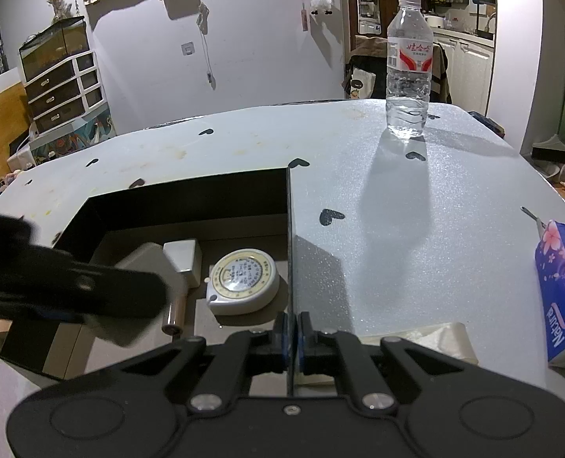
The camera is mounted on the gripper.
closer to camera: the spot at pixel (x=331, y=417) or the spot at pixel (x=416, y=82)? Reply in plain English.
The spot at pixel (x=331, y=417) is closer.

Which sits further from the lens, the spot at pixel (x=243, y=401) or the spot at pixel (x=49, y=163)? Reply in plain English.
the spot at pixel (x=49, y=163)

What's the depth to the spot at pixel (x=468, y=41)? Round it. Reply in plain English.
It's roughly 147 cm from the lens.

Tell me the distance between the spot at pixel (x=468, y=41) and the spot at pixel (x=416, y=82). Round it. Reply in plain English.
It comes to 198 cm.

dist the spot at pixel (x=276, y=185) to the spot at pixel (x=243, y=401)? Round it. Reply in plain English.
They're about 19 cm apart.

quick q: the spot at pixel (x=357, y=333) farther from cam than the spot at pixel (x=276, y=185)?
no

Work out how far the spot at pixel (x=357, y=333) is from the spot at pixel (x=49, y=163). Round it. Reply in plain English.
Roughly 84 cm.

